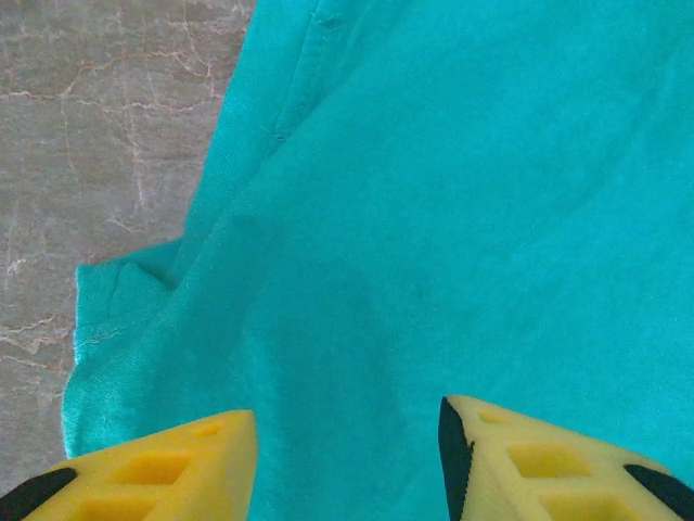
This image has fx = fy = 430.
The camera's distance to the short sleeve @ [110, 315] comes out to 12.5 cm.
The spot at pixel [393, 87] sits 12.4 cm from the camera.
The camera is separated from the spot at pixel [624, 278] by 13.0 cm.
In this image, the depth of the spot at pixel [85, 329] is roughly 12.6 cm.
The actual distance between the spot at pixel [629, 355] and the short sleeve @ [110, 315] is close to 15.9 cm.
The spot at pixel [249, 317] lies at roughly 12.5 cm from the camera.
